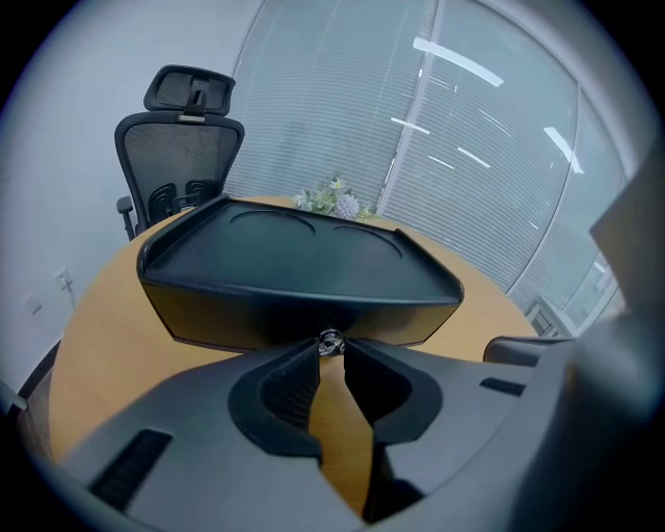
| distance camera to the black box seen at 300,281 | 10 centimeters. |
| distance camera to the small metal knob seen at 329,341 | 10 centimeters. |
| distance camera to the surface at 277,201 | 45 centimeters. |
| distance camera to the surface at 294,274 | 10 centimeters. |
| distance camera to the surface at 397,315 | 11 centimeters. |
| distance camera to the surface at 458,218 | 65 centimeters. |
